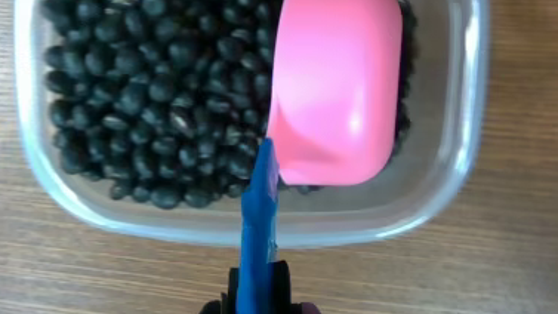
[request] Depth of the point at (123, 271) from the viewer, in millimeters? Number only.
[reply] 250
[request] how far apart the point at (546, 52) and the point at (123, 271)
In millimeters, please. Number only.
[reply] 238
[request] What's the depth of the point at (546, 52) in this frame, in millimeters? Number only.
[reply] 232
